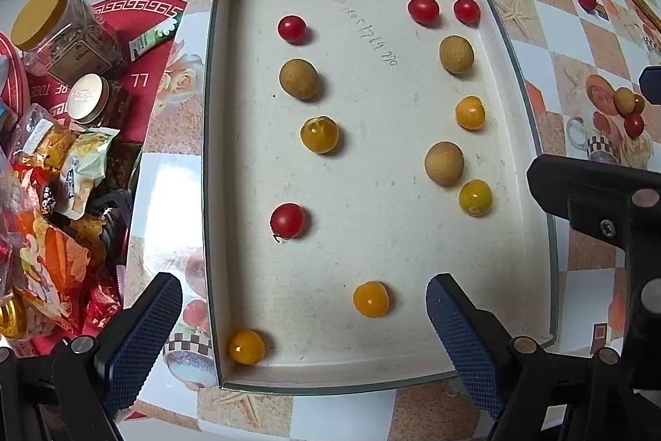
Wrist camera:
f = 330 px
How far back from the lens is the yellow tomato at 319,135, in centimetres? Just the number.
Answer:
19.2
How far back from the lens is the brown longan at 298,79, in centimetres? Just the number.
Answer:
19.8
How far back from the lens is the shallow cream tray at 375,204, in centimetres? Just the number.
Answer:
20.1
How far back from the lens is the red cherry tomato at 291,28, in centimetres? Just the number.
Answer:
21.4
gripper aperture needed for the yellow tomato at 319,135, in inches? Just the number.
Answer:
1.0
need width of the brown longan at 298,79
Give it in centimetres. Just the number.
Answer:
2.8
